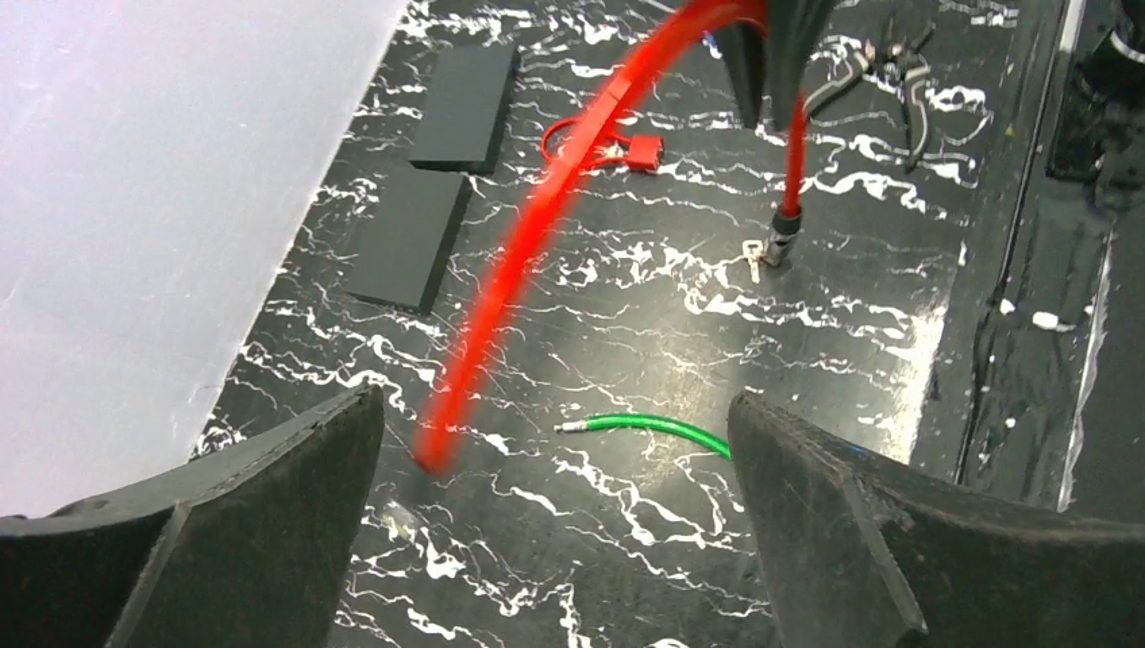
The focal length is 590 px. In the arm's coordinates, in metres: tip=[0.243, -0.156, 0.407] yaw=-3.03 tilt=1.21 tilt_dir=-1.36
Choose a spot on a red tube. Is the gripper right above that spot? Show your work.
Red tube: pixel (463, 385)
Where the gripper would land: (676, 487)
Gap right in the image ≈ -0.051 m
Gap up in the image ≈ 0.019 m
Image right, in the arm's axes = (cos(yaw), sin(yaw)) = (cos(-3.03), sin(-3.03)) = (-0.994, -0.111)
Image up, in the arm's axes = (-sin(yaw), cos(yaw)) = (0.111, -0.994)
Move = gap right * image right + gap up * image up = -0.051 * (-0.994, -0.111) + 0.019 * (0.111, -0.994) = (0.053, -0.013) m
Target = tip + move = (0.243, -0.156) + (0.053, -0.013) = (0.296, -0.169) m
Length of the move = sqrt(0.053^2 + (-0.013)^2) = 0.055 m
Lined up (within 0.02 m)? 0.055 >= 0.02, so no
